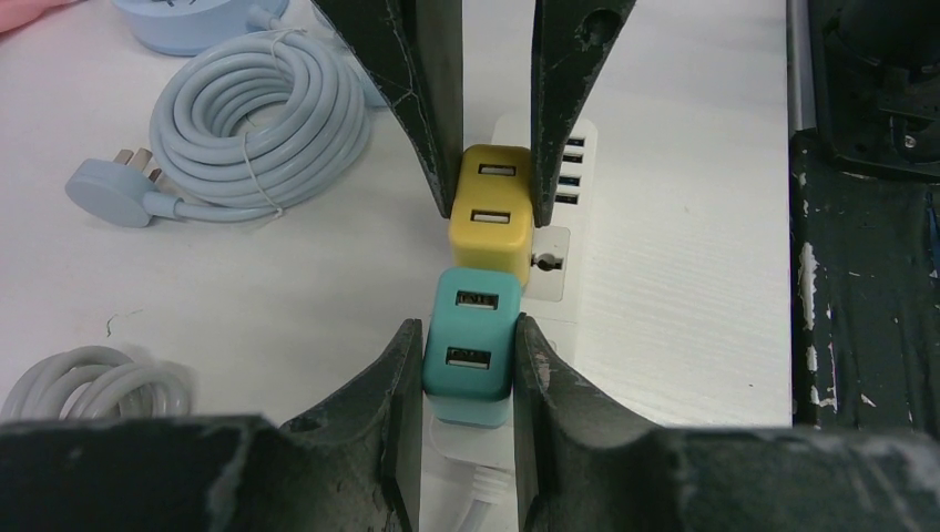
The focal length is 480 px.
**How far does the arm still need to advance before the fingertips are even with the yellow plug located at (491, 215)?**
about 2.9 cm

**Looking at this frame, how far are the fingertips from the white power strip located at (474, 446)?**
about 4.6 cm

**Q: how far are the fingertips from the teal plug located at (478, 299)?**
about 1.0 cm

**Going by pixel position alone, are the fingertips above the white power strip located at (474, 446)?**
yes

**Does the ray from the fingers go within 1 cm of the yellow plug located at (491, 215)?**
no

